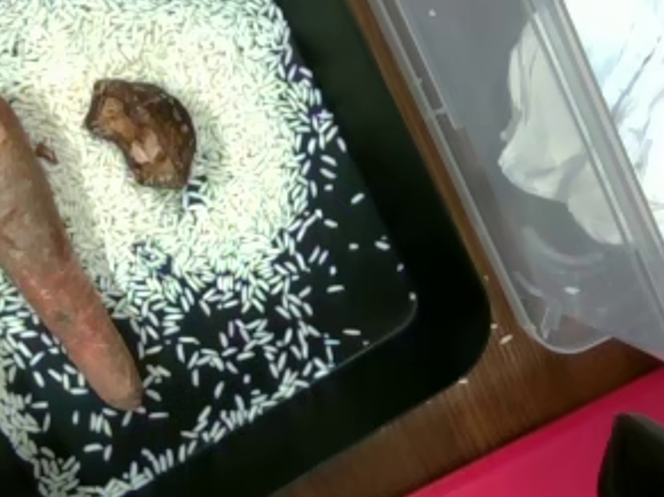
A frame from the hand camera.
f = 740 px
Taking the brown stick at <30, 235> as the reference, how far behind it is the spot at <236, 1> in depth in mm? Just the number. 38
Give the depth of the spot at <85, 64> relative to the camera. Give it in mm. Just the number. 256
Could you estimate how far the spot at <10, 231> is from the camera in mm? Just the number. 229
Which one is closer to the lens, the spot at <30, 222> or the spot at <101, 491>, in this image? spot at <30, 222>
Distance of the spot at <1, 384> from the lens in mm? Just the number. 262
Is the spot at <341, 397> less than 670 mm away from where the picture was taken? Yes or no? Yes
